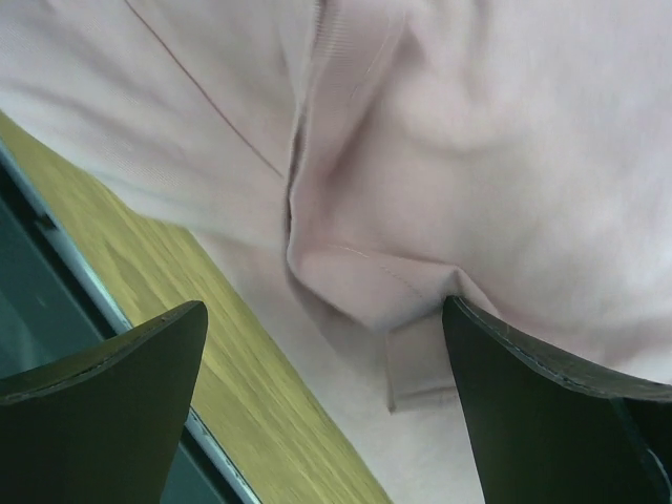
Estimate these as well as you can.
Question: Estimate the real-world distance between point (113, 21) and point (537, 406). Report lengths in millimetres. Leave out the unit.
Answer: 184

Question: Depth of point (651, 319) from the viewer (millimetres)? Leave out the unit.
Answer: 137

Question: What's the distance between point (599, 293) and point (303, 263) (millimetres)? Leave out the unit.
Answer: 103

